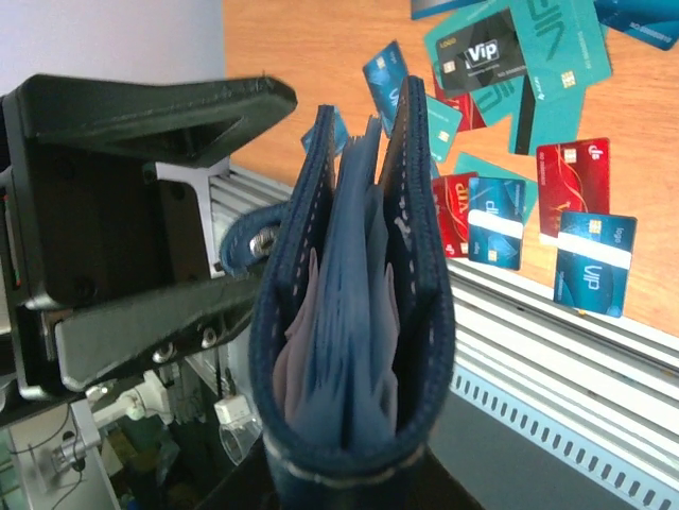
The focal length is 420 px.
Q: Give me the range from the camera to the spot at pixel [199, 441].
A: It's about 4.160 m away.
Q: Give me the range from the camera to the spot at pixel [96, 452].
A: It's about 0.863 m away.
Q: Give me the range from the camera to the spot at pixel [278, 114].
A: It's about 0.134 m away.
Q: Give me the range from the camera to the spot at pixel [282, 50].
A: It's about 0.550 m away.
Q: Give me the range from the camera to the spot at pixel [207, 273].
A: It's about 0.180 m away.
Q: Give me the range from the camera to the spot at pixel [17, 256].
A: It's about 0.131 m away.
